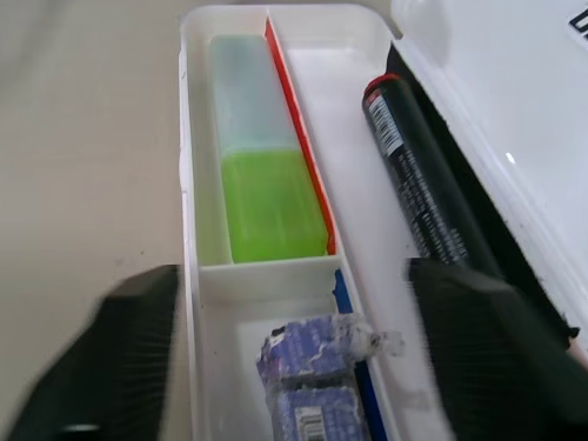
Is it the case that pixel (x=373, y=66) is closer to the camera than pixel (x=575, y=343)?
no
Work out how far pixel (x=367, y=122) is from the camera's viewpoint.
18.6 centimetres
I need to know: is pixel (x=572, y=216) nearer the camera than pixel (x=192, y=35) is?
yes
